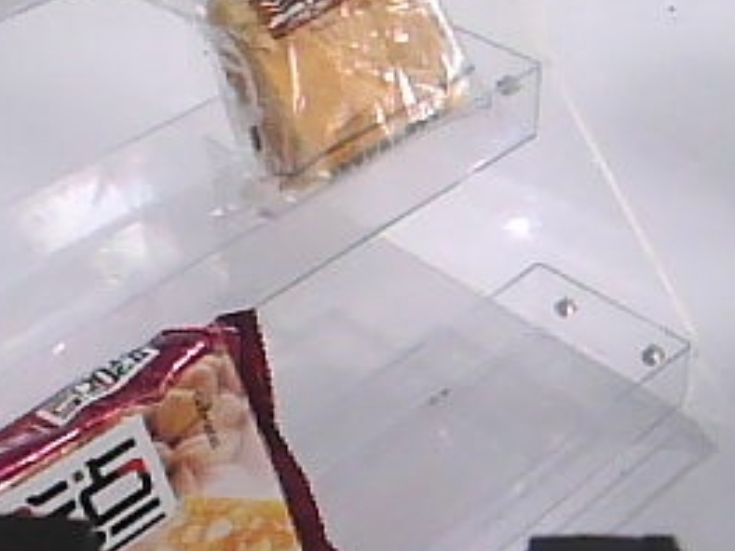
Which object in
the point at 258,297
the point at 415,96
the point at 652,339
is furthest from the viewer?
the point at 652,339

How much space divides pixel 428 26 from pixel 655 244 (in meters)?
0.195

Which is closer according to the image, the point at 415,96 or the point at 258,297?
the point at 258,297

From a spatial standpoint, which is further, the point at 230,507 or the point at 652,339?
the point at 652,339

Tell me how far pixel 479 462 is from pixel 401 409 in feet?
0.141

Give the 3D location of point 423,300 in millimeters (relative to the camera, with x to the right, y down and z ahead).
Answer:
(25, 11, 617)

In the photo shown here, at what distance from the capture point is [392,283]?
0.627 metres

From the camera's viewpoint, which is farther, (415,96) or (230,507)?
(415,96)

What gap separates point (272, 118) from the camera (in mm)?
470

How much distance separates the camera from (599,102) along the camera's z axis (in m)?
0.735

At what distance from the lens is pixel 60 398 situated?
40.0cm

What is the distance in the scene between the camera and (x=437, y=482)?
0.529 m

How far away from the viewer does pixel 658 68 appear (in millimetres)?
758

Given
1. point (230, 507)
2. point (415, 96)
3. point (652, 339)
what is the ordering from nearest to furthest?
point (230, 507)
point (415, 96)
point (652, 339)

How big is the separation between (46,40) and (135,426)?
49.8 cm

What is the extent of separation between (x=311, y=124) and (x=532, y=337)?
16.9 cm

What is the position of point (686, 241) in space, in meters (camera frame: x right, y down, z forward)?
(0.146, -0.015, 0.637)

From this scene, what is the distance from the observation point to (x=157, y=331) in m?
0.426

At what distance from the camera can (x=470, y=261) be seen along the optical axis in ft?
2.087

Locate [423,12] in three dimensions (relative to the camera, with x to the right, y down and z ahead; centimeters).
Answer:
(2.0, -9.4, 49.3)

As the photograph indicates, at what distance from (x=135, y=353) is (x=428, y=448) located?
172 mm

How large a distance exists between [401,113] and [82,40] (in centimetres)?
39.3

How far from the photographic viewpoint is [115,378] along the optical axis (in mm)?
399
